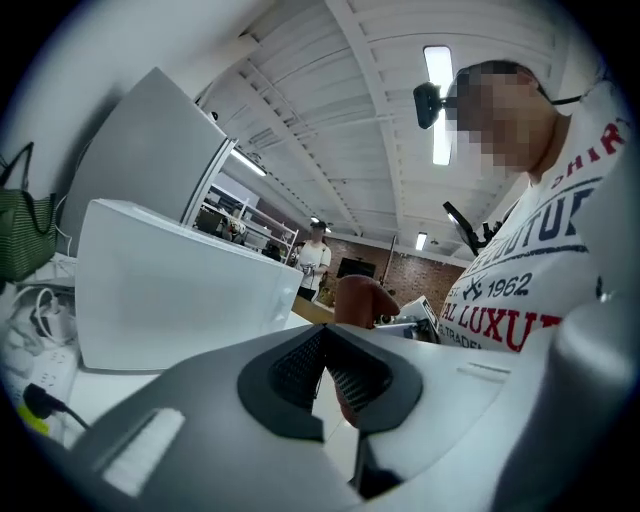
Input: Okay, the cloth at (362, 301) versus the microwave at (181, 291): which one's closer to the camera? Tell me briefly.
Output: Looks like the cloth.
Input: Which has the lower depth value, the surface at (358, 170) or the surface at (362, 270)? Tell me briefly.
Output: Going with the surface at (358, 170).
Input: Which has the lower depth value, the surface at (415, 127) or the surface at (269, 132)? Answer in a sentence.
Output: The surface at (415, 127) is in front.
Input: At what distance from the camera does the surface at (242, 132) appear? I need it in centimetres. Round it. Tell me briefly.
Output: 227cm from the camera.
Input: depth of the surface at (361, 150)
I need it in centimetres. Round it. Tell me briefly.
Output: Approximately 205cm.
Input: Is the surface at (254, 178) more than 700cm from where the picture was taken?
Output: no
Input: Now find how far the microwave at (181, 291) is from the cloth at (362, 301). I need it in centimetres. Round it. Tell me briefly.
Output: About 26cm apart.
